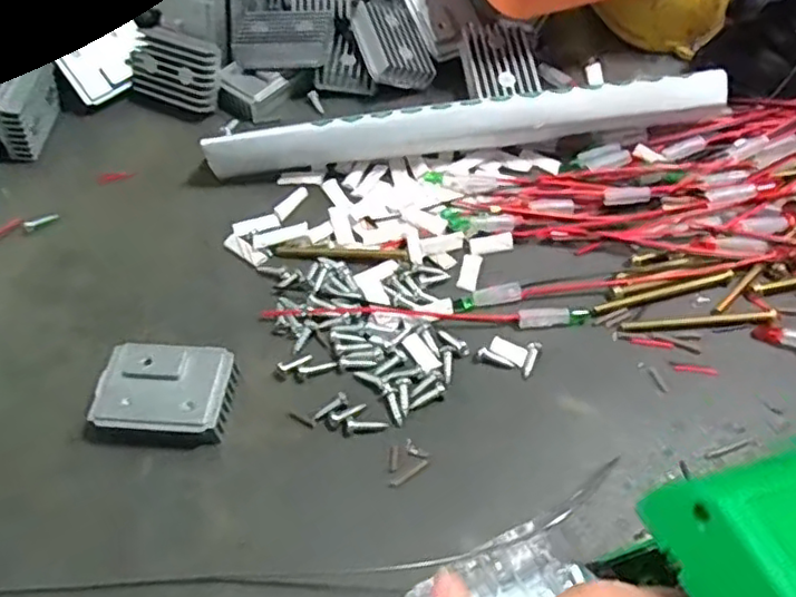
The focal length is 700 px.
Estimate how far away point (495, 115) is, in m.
0.305
